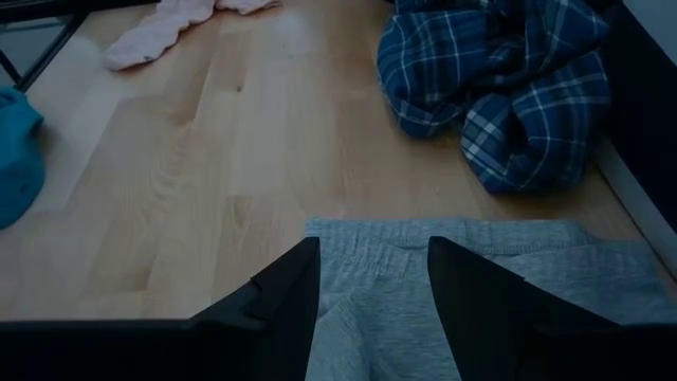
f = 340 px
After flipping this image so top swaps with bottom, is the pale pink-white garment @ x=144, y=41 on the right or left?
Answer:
Left.
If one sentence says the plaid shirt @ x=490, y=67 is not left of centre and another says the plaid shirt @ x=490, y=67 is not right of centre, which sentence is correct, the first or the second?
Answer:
The first.
